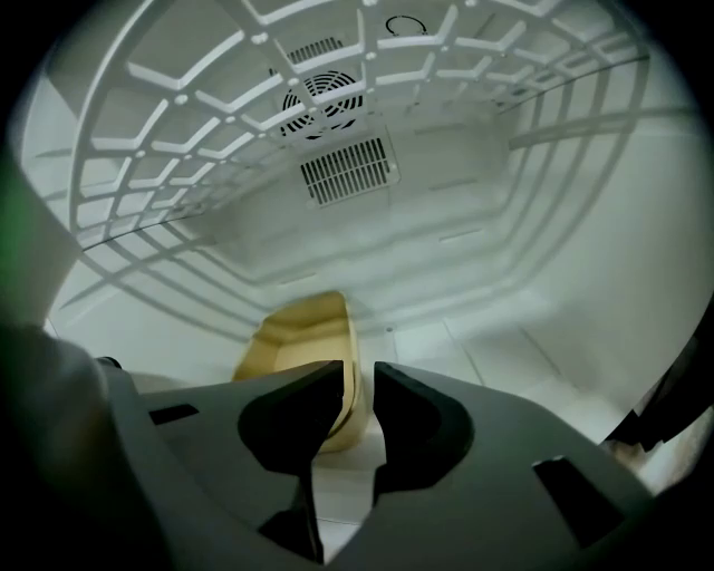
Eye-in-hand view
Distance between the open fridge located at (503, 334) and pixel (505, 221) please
13.1 cm
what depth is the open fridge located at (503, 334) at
13.8 cm
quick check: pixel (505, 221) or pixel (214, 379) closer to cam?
pixel (214, 379)
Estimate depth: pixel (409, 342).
17.5 cm
